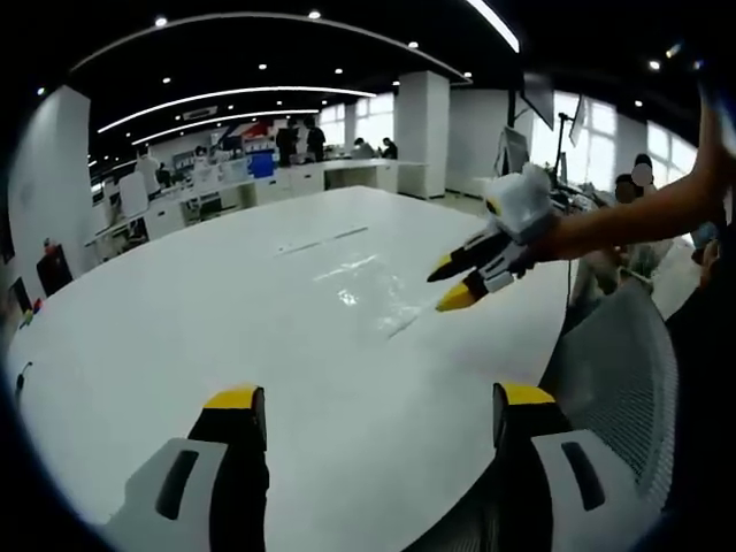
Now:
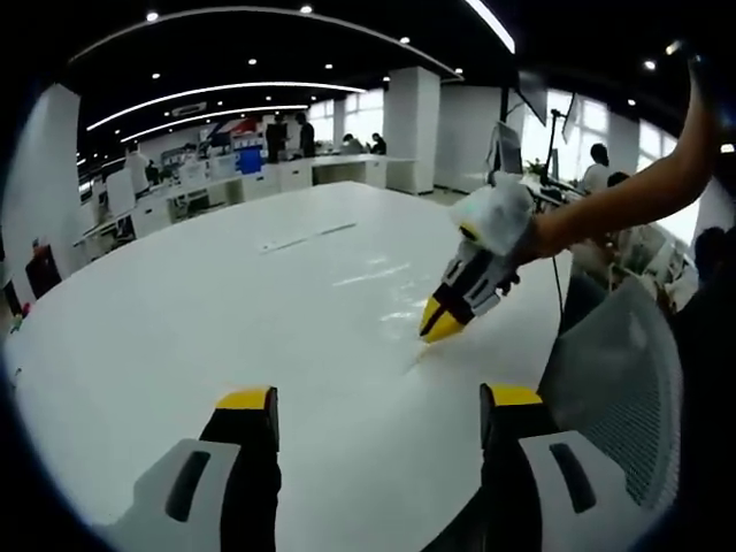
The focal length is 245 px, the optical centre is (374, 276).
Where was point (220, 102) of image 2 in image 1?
[230, 106]
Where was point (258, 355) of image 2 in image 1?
[272, 352]
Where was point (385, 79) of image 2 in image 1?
[395, 84]
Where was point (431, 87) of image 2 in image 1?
[441, 92]
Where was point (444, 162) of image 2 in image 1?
[455, 166]
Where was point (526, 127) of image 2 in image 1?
[534, 132]
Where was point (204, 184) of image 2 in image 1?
[216, 187]
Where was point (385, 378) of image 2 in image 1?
[393, 375]
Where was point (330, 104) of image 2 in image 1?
[341, 108]
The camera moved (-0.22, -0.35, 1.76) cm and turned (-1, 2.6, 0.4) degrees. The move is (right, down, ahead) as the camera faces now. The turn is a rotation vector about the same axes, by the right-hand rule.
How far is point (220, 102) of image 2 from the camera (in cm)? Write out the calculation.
Same point in image 1: (230, 106)
Lens distortion: too large to triangulate
Estimated depth ≈ 414.0 cm
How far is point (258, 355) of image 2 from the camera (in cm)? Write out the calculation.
Same point in image 1: (272, 352)
Lens distortion: too large to triangulate
Estimated depth ≈ 28.3 cm
